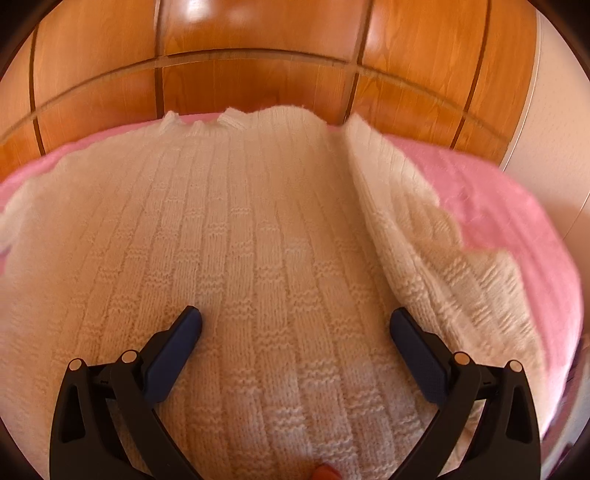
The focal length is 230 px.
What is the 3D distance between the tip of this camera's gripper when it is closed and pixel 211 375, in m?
0.062

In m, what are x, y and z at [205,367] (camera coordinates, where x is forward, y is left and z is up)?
(0.091, 0.043, -0.056)

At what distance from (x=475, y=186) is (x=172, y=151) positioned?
48.2 cm

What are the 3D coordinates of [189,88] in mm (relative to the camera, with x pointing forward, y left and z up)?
(311, 200, 297)

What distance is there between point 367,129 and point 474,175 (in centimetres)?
33.3

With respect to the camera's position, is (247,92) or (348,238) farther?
(247,92)

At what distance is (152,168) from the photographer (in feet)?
0.576

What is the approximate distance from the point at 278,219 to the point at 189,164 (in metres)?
0.110

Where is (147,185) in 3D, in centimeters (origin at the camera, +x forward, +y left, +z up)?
(16.0, 12.8, 5.4)

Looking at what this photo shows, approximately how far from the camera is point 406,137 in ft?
1.594

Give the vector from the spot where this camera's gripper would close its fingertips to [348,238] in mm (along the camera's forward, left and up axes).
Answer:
(19, -33, 43)

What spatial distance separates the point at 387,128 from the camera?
18.14 inches

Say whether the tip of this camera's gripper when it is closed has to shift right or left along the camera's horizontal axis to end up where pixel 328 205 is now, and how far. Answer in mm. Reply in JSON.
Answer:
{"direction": "right", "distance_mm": 23}

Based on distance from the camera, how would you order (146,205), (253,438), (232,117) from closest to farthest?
(253,438) < (146,205) < (232,117)

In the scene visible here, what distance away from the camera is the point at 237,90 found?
1.121 feet

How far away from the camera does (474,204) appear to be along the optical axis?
0.265 meters

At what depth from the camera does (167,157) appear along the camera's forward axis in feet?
0.623

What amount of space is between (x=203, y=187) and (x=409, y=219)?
0.531 feet

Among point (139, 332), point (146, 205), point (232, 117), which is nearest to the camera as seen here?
point (139, 332)

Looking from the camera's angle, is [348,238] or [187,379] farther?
[348,238]

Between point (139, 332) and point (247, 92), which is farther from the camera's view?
point (247, 92)

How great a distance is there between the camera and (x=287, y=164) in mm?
203

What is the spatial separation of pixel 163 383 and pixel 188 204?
12.3 centimetres

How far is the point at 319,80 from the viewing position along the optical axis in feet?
1.174

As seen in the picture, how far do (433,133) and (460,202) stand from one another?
35.9 centimetres

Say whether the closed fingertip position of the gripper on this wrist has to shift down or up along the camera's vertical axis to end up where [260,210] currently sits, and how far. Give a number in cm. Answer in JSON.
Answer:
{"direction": "up", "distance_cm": 6.3}

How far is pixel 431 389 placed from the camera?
2.50 inches
